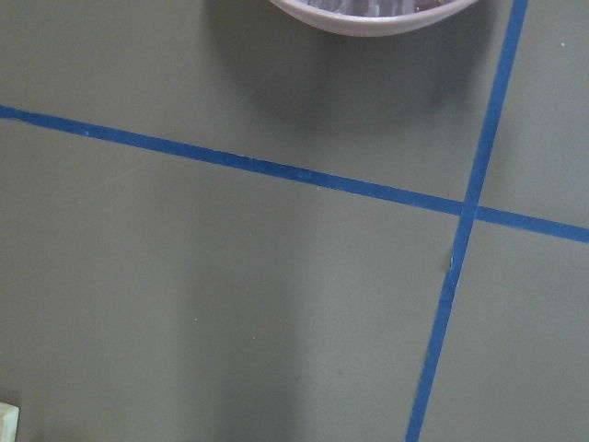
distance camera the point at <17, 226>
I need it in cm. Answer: About 33.9 centimetres
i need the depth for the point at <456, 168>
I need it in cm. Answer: About 31.3 centimetres
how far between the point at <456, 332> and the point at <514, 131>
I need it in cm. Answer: About 15.6 centimetres
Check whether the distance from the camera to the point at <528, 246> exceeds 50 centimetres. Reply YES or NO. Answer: NO
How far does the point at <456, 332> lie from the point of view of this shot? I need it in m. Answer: About 0.323 metres
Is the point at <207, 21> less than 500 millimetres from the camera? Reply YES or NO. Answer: YES
